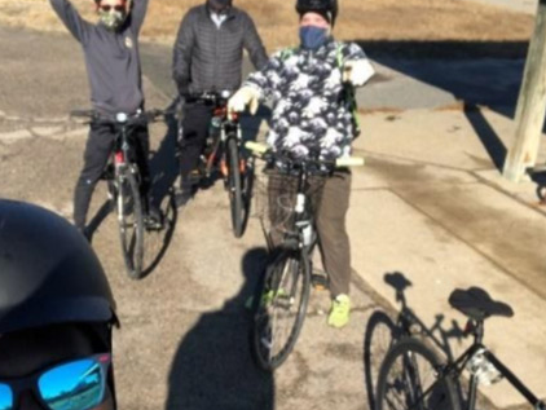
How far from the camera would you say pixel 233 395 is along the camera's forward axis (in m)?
4.21

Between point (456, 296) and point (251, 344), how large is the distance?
171cm

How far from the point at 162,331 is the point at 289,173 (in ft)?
4.65

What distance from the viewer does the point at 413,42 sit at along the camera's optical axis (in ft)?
53.4

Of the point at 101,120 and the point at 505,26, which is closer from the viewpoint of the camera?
the point at 101,120

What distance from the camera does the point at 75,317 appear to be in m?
1.32

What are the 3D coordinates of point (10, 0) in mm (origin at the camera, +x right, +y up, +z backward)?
(-6839, 5325, -18968)

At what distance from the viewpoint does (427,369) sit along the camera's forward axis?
3474mm

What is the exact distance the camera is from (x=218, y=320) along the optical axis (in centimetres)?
505

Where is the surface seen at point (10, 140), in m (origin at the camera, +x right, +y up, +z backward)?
(-3.09, 0.76, -8.49)

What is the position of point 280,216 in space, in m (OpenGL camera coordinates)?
(0.05, -0.08, -4.59)

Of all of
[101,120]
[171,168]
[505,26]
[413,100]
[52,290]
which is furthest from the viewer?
[505,26]

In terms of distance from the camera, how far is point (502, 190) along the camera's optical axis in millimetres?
7871

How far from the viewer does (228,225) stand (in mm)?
6621

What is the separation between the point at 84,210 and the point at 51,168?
203 centimetres

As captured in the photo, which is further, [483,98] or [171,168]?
[483,98]

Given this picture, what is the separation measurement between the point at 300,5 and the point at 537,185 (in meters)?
4.71

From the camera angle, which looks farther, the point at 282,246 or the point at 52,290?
the point at 282,246

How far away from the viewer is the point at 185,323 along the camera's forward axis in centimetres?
496

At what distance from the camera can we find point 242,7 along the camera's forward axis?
1962 cm

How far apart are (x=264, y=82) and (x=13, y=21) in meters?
13.5

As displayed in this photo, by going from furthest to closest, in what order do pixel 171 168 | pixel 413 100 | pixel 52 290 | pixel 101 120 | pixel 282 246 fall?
pixel 413 100 > pixel 171 168 > pixel 101 120 > pixel 282 246 > pixel 52 290

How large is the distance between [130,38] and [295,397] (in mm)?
3125
